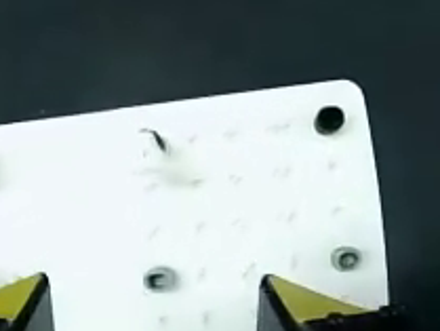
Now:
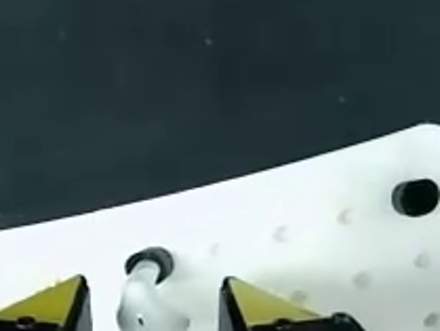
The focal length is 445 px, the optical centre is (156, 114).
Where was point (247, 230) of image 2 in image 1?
[213, 129]
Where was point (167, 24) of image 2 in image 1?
out of view
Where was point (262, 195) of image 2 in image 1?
[225, 107]
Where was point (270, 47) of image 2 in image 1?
[244, 20]
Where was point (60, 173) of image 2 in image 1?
[90, 85]
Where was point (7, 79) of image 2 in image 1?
[61, 19]
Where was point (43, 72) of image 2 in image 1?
[89, 18]
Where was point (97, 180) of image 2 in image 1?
[116, 91]
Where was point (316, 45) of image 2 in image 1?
[275, 22]
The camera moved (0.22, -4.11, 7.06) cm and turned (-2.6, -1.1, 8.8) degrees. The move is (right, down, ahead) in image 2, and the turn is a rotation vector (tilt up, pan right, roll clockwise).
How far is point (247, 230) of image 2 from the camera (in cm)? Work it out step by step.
In image 1: (213, 129)
Lens distortion: too large to triangulate
Estimated depth ≈ 12.7 cm
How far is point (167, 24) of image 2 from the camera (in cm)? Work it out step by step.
In image 1: out of view, so can't triangulate
Estimated depth ≈ 15.3 cm
